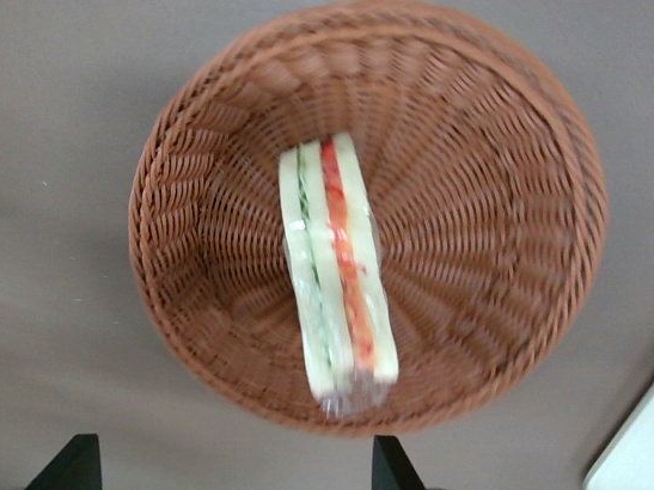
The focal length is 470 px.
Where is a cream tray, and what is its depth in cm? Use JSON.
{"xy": [624, 478], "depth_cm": 41.8}
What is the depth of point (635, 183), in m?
0.31
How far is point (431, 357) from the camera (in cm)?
36.0
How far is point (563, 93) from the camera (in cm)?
23.5
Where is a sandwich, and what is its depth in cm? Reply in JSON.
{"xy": [337, 281], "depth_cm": 25.5}
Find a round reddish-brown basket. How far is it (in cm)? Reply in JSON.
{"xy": [176, 299], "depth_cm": 33.5}
